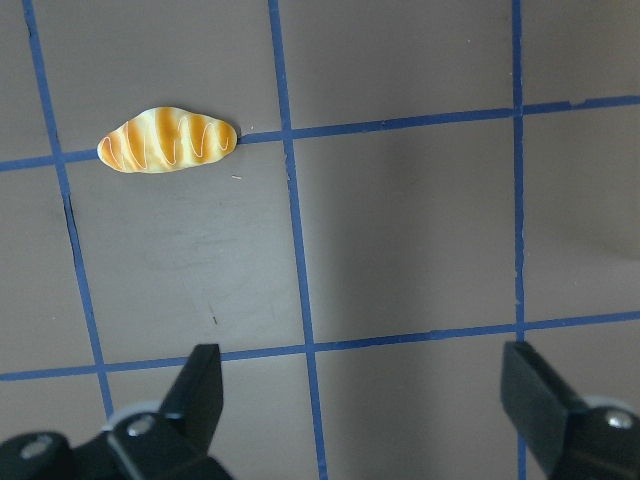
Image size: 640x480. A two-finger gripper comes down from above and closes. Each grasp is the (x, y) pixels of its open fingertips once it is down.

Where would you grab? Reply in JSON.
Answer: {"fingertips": [[159, 98], [181, 180]]}

